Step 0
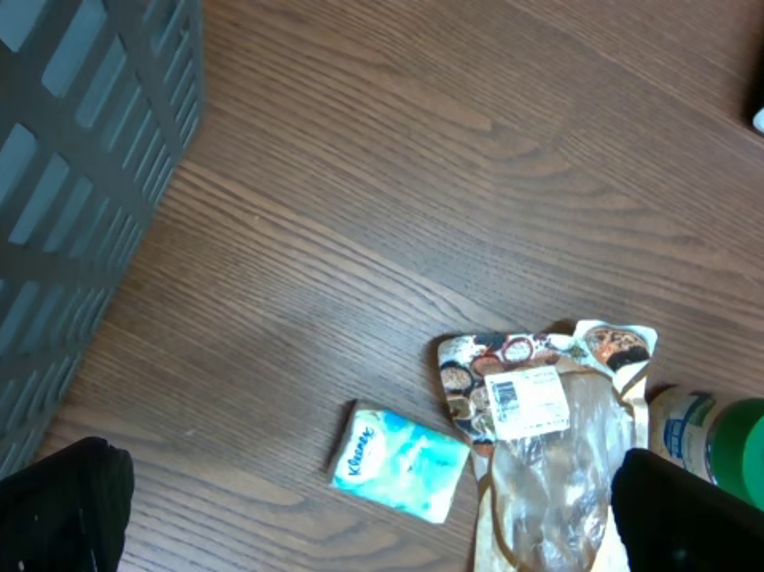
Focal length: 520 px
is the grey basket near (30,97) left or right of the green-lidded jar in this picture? left
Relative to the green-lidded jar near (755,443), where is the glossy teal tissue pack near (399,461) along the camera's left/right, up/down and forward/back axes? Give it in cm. 20.0cm left, then 1.6cm down, then 2.1cm forward
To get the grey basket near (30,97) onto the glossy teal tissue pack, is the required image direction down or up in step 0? down
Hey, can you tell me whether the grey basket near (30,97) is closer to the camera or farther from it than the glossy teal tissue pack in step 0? closer
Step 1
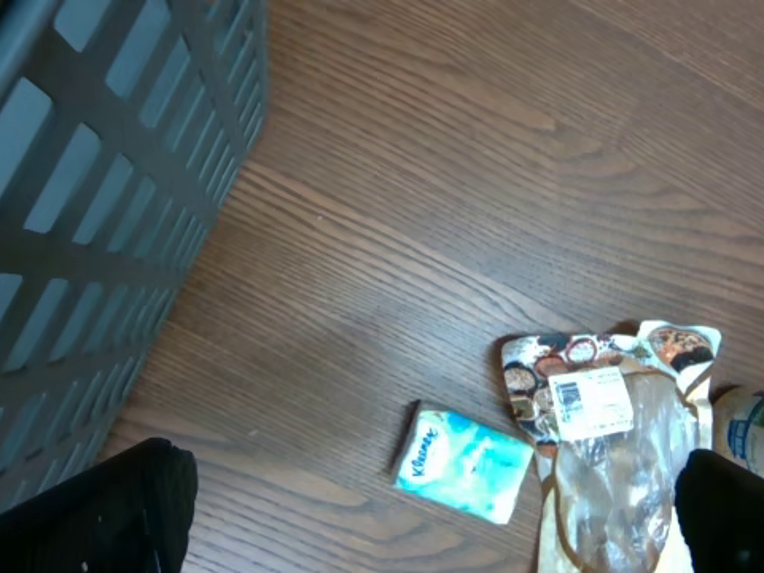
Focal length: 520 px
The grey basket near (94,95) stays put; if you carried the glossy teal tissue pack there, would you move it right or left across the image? left
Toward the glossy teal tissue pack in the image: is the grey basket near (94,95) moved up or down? down
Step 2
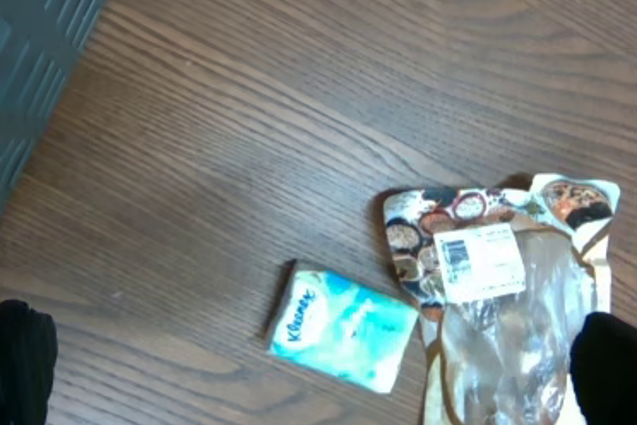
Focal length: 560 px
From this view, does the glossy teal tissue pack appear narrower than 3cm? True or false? false
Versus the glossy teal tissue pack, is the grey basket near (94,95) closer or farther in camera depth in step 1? closer
